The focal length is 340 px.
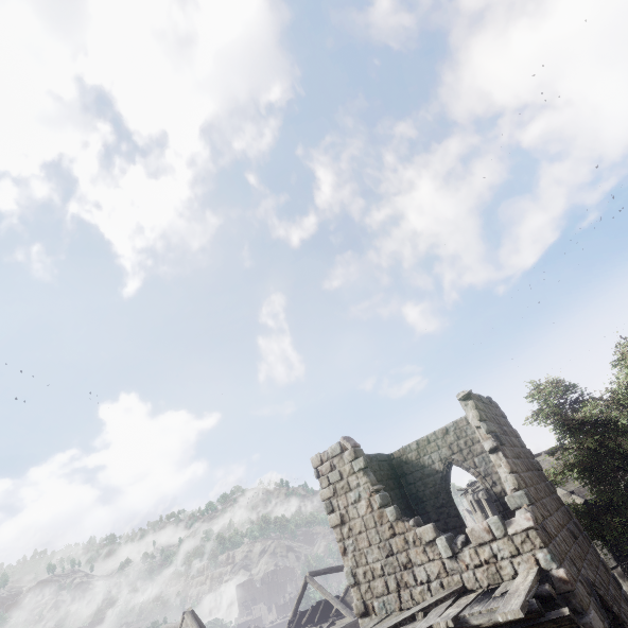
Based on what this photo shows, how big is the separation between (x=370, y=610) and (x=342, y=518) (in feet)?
8.22

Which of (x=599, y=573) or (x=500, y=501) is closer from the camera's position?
(x=599, y=573)

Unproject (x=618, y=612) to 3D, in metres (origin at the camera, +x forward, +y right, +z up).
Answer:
(8.89, 7.96, -7.85)

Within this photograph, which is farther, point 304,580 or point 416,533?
point 304,580

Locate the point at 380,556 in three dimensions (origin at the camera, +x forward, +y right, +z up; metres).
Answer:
(10.37, 2.04, -7.53)

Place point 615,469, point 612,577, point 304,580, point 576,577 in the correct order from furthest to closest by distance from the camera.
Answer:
point 304,580 > point 615,469 > point 612,577 > point 576,577

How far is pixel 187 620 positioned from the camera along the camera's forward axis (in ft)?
64.5

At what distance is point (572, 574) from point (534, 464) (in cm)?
501

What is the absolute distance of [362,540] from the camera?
10.9m

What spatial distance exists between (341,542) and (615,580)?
8.84 metres

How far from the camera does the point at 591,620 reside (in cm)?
725

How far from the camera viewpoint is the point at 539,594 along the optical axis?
7129 mm

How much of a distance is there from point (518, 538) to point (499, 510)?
5.85 m

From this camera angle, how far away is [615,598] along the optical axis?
9.76 meters

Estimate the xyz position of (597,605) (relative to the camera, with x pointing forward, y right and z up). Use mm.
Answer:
(8217, 6849, -7082)

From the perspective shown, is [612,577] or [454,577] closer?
[454,577]

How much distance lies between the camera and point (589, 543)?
11.5 metres

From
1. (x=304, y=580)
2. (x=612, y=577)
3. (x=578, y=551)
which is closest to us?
(x=578, y=551)

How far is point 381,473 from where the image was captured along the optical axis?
600 inches

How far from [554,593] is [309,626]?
25.9 meters

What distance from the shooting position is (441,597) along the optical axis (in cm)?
839

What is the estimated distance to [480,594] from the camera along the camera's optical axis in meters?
8.23

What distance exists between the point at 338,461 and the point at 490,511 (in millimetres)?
19945
